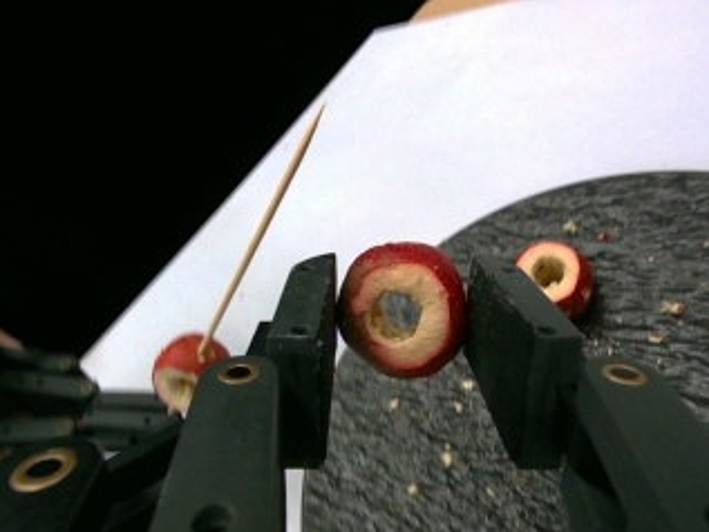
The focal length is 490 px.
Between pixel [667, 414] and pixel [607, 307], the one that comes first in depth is pixel [667, 414].
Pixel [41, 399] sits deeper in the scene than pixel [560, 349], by one hundred fifty-seven millimetres.
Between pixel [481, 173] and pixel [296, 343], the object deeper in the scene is pixel [481, 173].
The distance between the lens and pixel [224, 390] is sixty-six millimetres.
